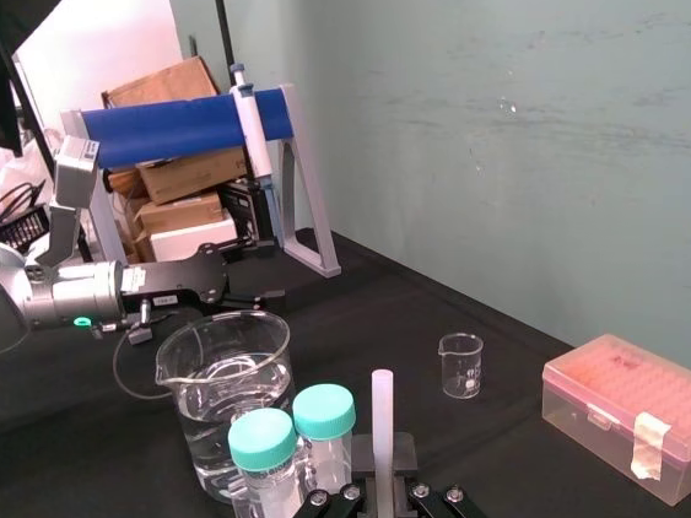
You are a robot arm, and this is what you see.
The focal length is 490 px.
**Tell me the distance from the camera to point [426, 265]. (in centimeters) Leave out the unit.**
116.2

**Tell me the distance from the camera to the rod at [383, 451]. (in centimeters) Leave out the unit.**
15.3

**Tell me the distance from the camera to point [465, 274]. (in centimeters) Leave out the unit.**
104.6

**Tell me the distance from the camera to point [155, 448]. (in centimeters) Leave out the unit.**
41.9

